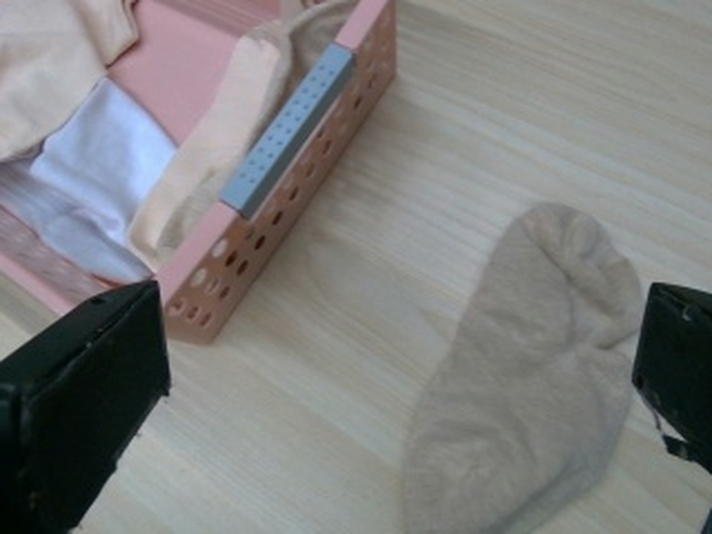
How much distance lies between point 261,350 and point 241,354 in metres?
0.01

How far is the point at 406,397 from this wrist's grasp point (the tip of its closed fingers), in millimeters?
129

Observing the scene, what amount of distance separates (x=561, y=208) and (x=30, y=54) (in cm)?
32.3

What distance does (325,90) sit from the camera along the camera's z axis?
186 millimetres

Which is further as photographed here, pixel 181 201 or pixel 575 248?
pixel 181 201

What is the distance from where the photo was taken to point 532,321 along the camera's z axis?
23.1 cm

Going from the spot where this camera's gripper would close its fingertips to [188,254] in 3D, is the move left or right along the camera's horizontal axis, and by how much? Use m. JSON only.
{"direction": "left", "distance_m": 0.069}

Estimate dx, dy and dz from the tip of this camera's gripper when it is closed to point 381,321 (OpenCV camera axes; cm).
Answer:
(0.4, 2.1, 12.8)

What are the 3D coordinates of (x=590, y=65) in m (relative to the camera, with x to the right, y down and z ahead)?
(0.131, -0.112, 0.268)

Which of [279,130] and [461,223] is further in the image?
[461,223]

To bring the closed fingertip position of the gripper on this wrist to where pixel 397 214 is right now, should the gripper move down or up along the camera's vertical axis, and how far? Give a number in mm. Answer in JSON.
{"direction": "up", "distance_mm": 34}

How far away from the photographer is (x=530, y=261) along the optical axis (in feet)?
0.78

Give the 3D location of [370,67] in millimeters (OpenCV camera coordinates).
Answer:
(7, -99, 239)

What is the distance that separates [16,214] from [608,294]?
12.68 inches

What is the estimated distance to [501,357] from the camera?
0.23m

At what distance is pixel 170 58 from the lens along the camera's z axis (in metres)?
0.31

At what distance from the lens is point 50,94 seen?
287 millimetres

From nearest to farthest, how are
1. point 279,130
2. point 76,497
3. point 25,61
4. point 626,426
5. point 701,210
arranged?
point 76,497, point 279,130, point 626,426, point 701,210, point 25,61

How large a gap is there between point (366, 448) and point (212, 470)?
0.07 metres

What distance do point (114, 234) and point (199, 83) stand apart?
0.11 meters

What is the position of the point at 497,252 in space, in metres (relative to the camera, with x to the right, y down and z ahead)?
(0.071, -0.007, 0.243)

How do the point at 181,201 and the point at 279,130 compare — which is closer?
the point at 279,130

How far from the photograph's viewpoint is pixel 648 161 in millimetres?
247

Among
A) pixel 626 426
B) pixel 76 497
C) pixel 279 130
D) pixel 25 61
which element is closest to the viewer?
pixel 76 497

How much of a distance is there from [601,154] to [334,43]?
15.2 cm

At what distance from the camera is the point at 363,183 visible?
0.26 meters

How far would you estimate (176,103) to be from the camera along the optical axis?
0.968ft
